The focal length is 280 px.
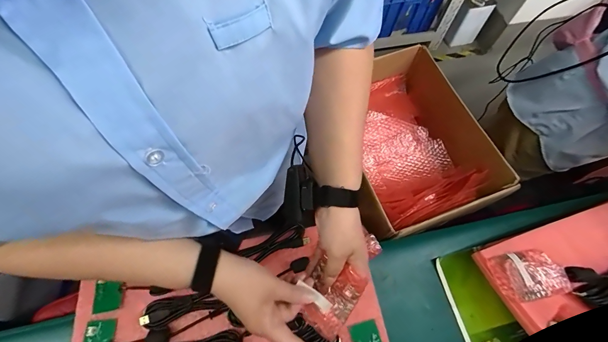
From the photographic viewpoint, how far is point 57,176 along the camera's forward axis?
0.497ft

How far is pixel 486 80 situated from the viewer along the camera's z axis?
5.673ft

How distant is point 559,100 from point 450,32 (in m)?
1.363

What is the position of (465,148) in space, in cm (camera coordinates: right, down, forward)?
(37.7, -5.2, 65.6)

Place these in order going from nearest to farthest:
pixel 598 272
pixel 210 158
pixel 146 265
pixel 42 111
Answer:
1. pixel 42 111
2. pixel 210 158
3. pixel 146 265
4. pixel 598 272

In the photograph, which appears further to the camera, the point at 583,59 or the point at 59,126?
the point at 583,59

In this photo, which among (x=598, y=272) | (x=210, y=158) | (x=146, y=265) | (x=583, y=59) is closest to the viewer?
(x=210, y=158)

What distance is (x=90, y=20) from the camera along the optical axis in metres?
0.130

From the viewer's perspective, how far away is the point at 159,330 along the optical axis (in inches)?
17.78

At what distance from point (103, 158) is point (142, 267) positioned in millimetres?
180

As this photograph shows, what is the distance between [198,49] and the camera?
14.7 centimetres

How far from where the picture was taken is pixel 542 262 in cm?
44.5

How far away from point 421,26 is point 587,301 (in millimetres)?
1513

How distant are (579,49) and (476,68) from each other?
1352 millimetres

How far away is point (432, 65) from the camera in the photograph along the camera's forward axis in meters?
0.699

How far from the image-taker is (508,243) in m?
0.488

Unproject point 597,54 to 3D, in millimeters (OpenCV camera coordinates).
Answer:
(557, -221, 536)

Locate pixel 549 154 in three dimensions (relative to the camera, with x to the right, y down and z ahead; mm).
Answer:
(568, -38, 651)

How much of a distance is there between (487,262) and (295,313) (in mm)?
330

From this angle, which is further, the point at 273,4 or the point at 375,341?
the point at 375,341

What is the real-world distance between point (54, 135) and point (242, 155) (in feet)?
0.413

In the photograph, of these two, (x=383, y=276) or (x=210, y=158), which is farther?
(x=383, y=276)

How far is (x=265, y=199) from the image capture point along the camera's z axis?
0.462m
